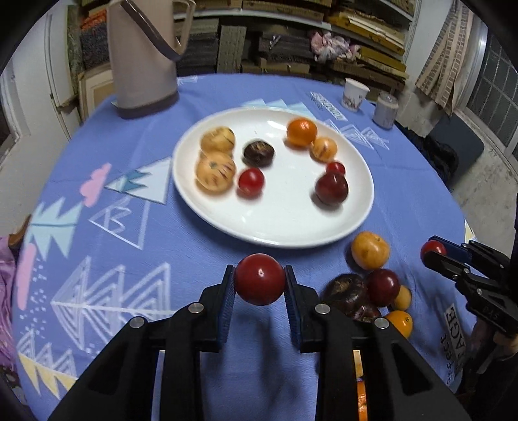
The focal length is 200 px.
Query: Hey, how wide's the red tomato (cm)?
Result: 3.0 centimetres
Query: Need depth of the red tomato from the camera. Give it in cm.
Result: 10.1 centimetres
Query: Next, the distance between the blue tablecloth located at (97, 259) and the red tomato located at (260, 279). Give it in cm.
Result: 19.3 centimetres
